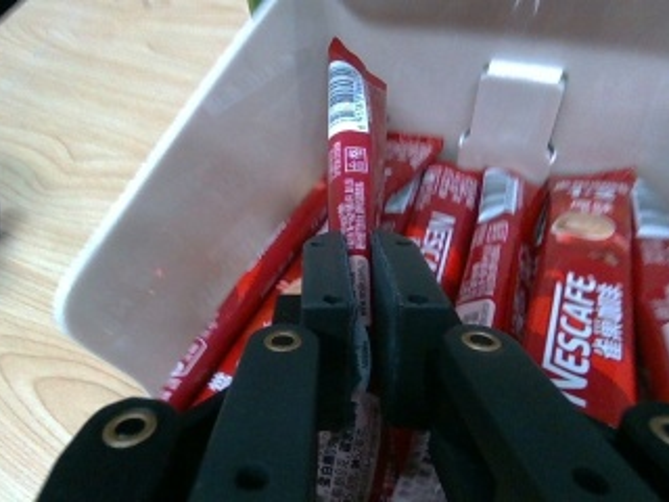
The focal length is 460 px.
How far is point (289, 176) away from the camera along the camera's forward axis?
15.2cm

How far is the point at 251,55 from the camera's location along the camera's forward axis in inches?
4.66

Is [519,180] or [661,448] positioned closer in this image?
[661,448]

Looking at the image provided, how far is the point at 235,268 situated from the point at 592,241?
100 mm

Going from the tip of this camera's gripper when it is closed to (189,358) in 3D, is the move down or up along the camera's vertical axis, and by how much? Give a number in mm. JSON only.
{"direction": "down", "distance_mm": 18}

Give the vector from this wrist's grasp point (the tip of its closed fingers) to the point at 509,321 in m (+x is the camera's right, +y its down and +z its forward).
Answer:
(0.042, 0.012, 0.008)

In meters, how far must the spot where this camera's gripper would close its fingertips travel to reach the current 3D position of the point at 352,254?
0.012

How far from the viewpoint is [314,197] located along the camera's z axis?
0.157m

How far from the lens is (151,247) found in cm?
10.4

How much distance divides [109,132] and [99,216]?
68 mm

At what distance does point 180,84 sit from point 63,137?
0.085 metres

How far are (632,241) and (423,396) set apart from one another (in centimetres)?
9.5

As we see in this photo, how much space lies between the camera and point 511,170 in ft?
0.590

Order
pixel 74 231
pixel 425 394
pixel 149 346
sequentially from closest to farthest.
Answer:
pixel 425 394 < pixel 149 346 < pixel 74 231

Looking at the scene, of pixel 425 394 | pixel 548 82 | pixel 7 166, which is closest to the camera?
pixel 425 394

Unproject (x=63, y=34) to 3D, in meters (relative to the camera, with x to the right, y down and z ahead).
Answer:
(-0.221, -0.177, 0.357)

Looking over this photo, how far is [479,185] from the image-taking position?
6.54 inches

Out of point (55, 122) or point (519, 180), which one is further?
point (55, 122)

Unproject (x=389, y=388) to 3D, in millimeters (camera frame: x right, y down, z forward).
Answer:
(10, 24, 81)

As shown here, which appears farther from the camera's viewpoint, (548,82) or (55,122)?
(55,122)

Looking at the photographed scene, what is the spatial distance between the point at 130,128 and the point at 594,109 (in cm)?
25.6

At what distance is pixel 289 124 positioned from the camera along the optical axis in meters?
0.143

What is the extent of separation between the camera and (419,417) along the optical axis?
81 millimetres

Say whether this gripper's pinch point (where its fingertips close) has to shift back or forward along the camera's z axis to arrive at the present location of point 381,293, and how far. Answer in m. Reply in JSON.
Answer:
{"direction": "back", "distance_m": 0.025}

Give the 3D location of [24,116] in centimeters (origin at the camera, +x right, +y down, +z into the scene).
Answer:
(-22.2, -9.7, 31.1)

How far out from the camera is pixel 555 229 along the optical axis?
0.131 metres

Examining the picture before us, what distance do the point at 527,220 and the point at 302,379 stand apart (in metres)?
0.108
